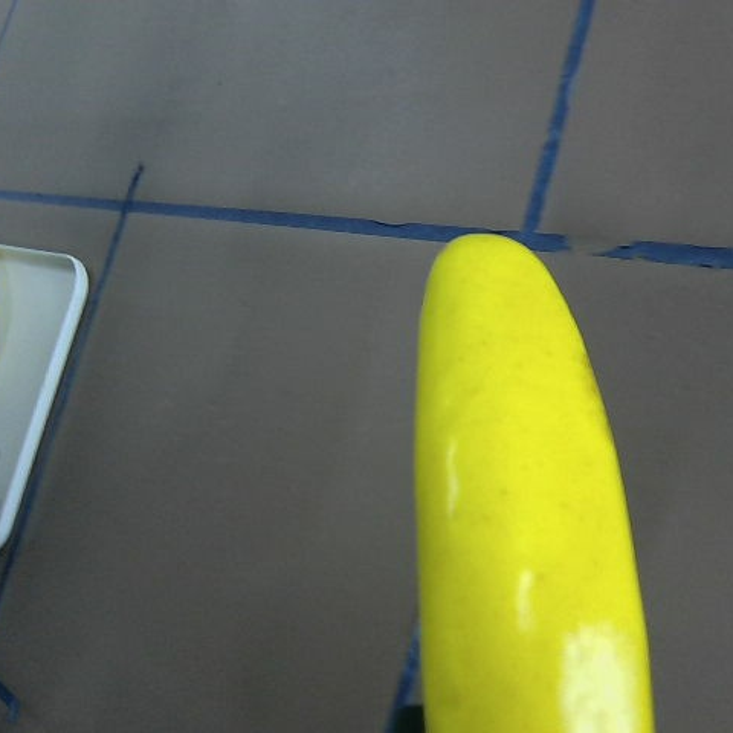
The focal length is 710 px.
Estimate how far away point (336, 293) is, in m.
0.453
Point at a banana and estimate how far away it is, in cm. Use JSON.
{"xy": [535, 648], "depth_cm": 10.5}
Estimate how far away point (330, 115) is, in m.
0.496
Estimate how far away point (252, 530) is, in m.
0.445
